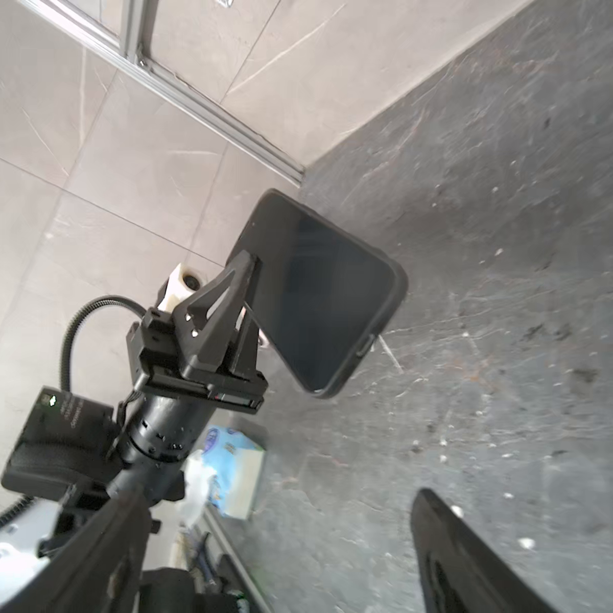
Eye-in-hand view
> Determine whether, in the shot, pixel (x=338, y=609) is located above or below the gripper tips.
below
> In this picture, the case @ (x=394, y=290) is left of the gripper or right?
right
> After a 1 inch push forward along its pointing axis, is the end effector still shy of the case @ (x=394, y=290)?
yep
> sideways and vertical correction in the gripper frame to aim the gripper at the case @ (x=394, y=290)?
right by 4.8 cm, up by 2.7 cm
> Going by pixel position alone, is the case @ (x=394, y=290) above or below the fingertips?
above
